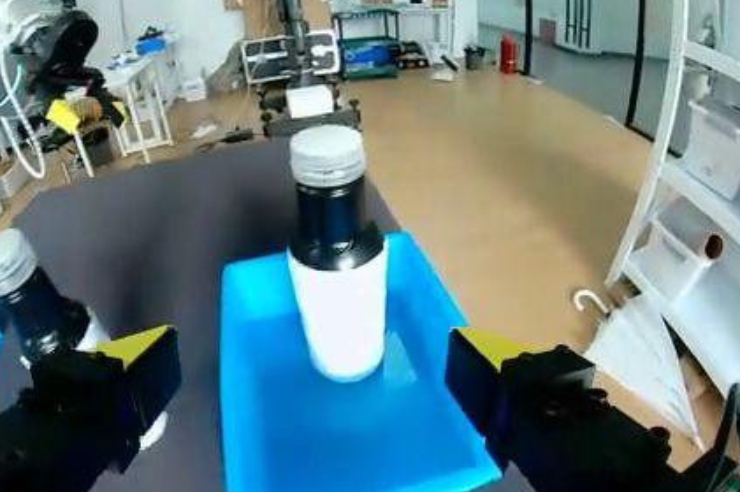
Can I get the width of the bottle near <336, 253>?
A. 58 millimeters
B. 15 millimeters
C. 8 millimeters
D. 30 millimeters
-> A
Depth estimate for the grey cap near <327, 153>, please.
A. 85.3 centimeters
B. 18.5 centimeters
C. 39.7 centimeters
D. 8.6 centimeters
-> B
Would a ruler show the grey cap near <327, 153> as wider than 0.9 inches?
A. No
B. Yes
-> B
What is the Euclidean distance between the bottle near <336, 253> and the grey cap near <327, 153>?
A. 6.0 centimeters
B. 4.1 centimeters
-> A
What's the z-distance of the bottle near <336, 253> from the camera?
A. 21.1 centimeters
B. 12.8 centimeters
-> A
